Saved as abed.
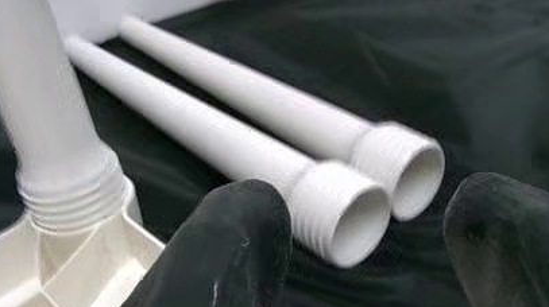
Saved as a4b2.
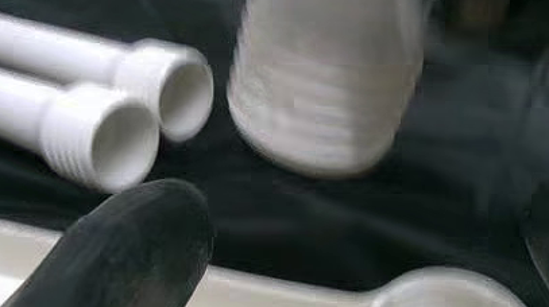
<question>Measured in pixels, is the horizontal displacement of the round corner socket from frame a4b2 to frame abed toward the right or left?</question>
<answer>right</answer>
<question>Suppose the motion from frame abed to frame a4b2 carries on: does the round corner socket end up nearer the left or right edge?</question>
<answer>left</answer>
